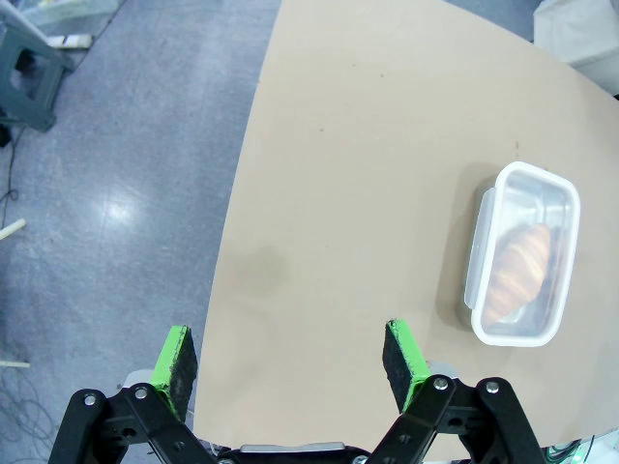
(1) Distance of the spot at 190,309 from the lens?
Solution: 118.0 centimeters
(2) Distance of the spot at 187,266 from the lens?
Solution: 117.4 centimeters
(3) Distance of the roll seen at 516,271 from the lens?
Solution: 38.3 centimeters
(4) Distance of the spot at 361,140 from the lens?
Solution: 35.9 centimeters
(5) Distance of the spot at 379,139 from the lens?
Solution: 36.1 centimeters
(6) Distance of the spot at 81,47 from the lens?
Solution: 112.0 centimeters
